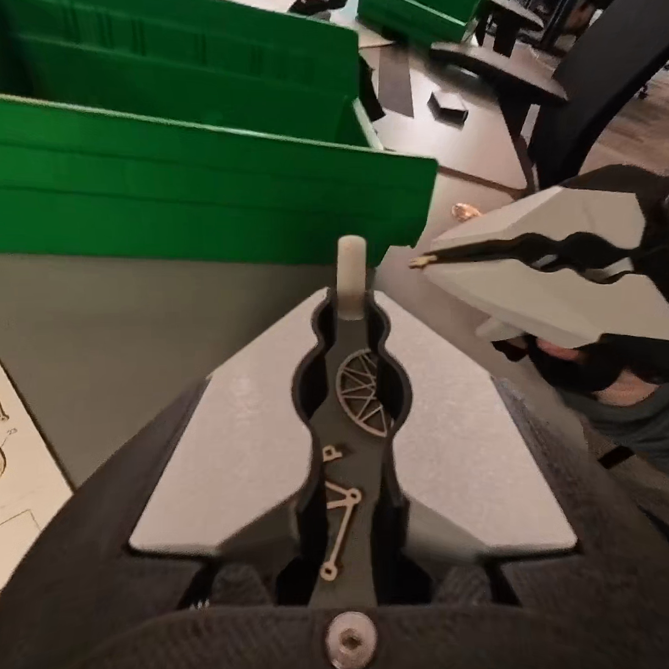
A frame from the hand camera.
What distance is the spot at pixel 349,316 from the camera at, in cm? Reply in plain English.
In this image, the depth of the spot at pixel 349,316 is roughly 15.1 cm.

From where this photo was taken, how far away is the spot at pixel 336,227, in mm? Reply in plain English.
The range from the camera to the spot at pixel 336,227 is 307 mm.

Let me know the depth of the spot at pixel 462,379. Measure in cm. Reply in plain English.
In this image, the depth of the spot at pixel 462,379 is roughly 9.5 cm.

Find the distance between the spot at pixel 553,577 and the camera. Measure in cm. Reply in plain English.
From where the picture was taken, the spot at pixel 553,577 is about 5.9 cm away.

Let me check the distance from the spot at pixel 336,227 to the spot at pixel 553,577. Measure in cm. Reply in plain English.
Straight-line distance, the spot at pixel 336,227 to the spot at pixel 553,577: 27.2 cm.

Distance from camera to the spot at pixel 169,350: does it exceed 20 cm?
Yep

